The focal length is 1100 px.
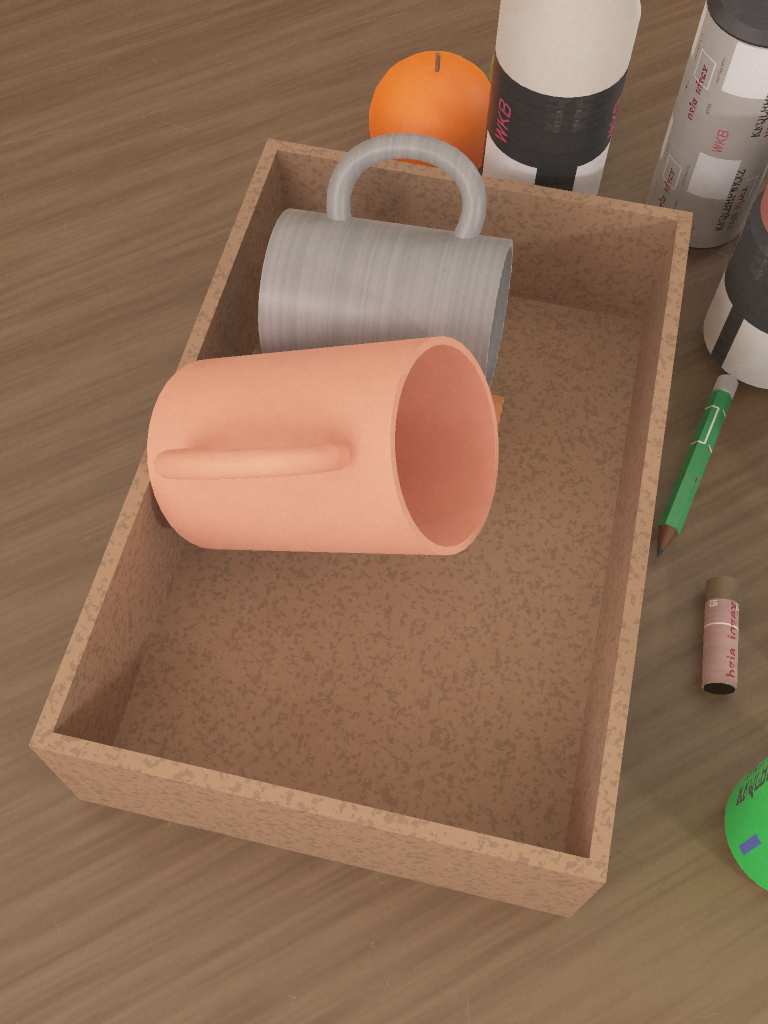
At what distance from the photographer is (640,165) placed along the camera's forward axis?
61.6cm

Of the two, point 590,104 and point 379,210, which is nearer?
point 590,104

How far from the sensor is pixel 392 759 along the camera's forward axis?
1.481 ft

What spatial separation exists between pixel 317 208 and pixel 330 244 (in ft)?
0.363

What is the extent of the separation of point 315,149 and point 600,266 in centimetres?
14.7

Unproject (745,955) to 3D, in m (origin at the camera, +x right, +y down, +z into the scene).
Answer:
(0.138, 0.169, 0.420)

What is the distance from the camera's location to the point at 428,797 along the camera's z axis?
1.457 ft

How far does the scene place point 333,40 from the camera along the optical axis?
66.3cm

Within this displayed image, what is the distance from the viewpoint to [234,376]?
1.376 feet

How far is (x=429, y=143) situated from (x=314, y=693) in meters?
0.228

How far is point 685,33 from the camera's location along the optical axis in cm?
66.9

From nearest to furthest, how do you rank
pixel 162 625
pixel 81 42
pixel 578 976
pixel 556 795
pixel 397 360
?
1. pixel 397 360
2. pixel 578 976
3. pixel 556 795
4. pixel 162 625
5. pixel 81 42

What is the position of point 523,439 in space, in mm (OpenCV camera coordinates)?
(67, -35, 526)

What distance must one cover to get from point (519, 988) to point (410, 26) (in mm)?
540

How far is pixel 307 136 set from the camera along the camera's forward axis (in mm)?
625

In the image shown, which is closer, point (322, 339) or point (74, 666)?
point (74, 666)

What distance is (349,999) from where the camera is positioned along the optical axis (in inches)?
16.19
